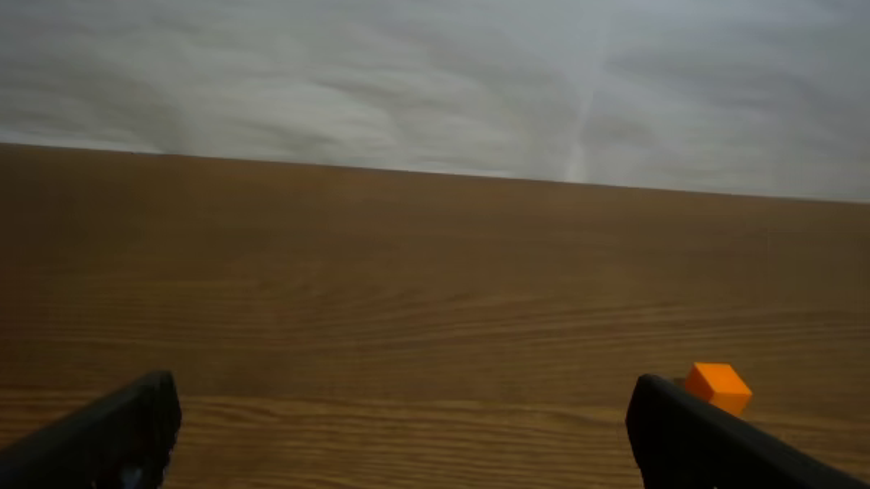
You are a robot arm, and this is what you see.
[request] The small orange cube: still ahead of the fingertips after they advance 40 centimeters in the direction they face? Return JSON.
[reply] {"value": false}
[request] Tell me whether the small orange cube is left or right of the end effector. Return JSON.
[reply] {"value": "right"}
